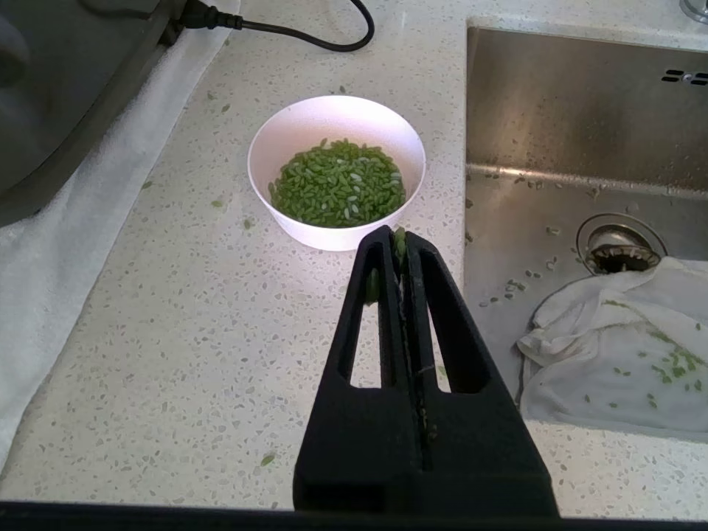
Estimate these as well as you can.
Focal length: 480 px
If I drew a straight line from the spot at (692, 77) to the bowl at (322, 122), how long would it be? 43.4 cm
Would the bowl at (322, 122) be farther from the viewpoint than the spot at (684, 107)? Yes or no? No
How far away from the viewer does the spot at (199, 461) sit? 28.1 cm
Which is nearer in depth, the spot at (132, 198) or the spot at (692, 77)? The spot at (132, 198)
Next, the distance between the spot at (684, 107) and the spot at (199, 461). 62.6 cm
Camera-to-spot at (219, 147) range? 40.8 cm
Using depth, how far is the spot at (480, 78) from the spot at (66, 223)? 44.2 cm
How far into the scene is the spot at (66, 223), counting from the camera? 36.2 cm
